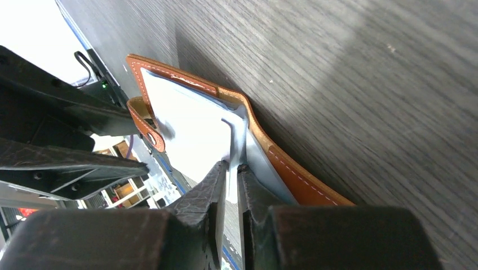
Left of the end effector or right of it, where's the card holder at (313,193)?
Right
